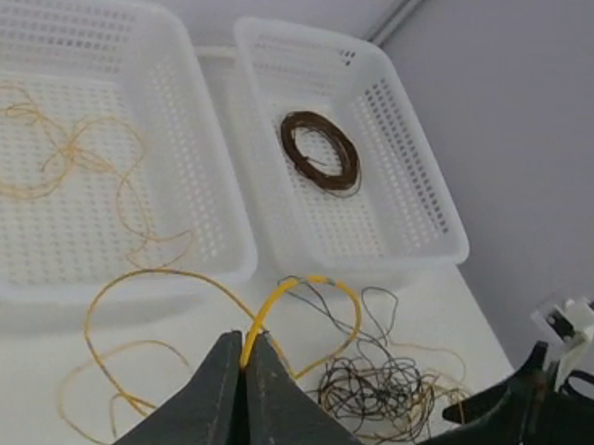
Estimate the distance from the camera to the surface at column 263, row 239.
about 76.5 cm
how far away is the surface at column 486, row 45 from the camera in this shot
about 95.2 cm
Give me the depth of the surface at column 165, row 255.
about 67.5 cm
